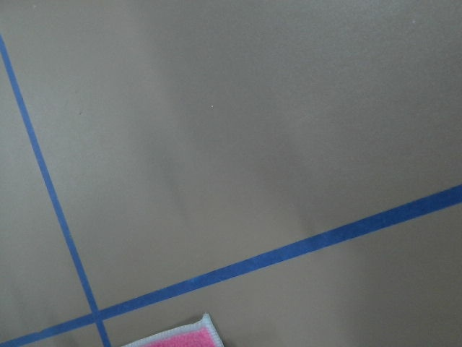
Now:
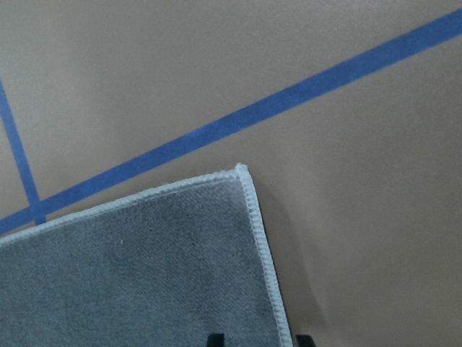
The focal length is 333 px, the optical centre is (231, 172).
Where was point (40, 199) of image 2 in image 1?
[98, 309]
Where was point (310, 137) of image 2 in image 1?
[262, 291]
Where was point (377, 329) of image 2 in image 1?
out of view
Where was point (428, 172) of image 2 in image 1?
[331, 321]
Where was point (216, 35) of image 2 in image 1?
[202, 220]
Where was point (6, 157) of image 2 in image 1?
[74, 279]
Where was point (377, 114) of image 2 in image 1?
[300, 282]
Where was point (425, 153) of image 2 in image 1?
[329, 310]
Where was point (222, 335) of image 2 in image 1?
out of view
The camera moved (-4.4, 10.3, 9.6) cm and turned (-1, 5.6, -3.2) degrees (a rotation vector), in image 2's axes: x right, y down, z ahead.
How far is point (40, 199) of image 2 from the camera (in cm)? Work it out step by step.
In image 1: (98, 309)
Lens distortion: small
With the camera's turn undone = (98, 309) rotated by (1, -5.6, 3.2) degrees = (52, 300)
Shift in y = 300 − 199 = 101 px
Pixels from centre = 300 − 172 = 128 px
Depth = (focal length × move down − pixels from centre × move ahead) ÷ shift = (333 × 10.3 − 128 × 9.6) ÷ 101 = (3429.9 − 1228.8) ÷ 101 = 2201.1 ÷ 101 = 21.8 cm
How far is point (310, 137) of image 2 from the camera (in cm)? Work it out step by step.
In image 1: (262, 291)
Lens distortion: small
With the camera's turn undone = (262, 291) rotated by (1, -5.6, 3.2) degrees = (223, 285)
Shift in y = 285 − 137 = 148 px
Pixels from centre = 285 − 172 = 113 px
Depth = (focal length × move down − pixels from centre × move ahead) ÷ shift = (333 × 10.3 − 113 × 9.6) ÷ 148 = (3429.9 − 1084.8) ÷ 148 = 2345.1 ÷ 148 = 15.8 cm
